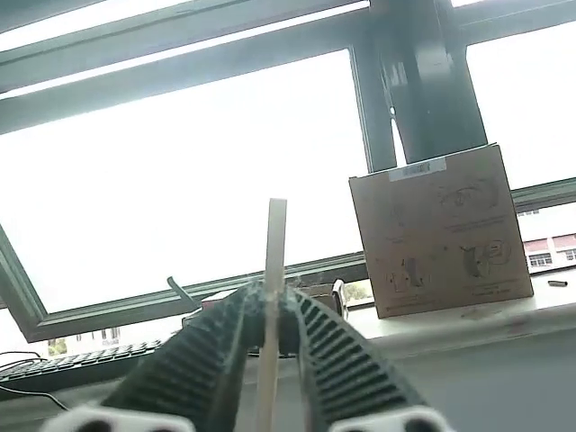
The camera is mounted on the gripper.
**Question:** which is nearer, point (179, 256) or point (193, 22)
**Answer:** point (193, 22)

**Question:** Let me know the depth of point (70, 31). (Unit: cm) Number only.
**Answer:** 74.4

**Question:** What's the camera-distance offset of point (40, 279) beyond point (313, 362) in cm? Number only.
**Answer:** 79.1

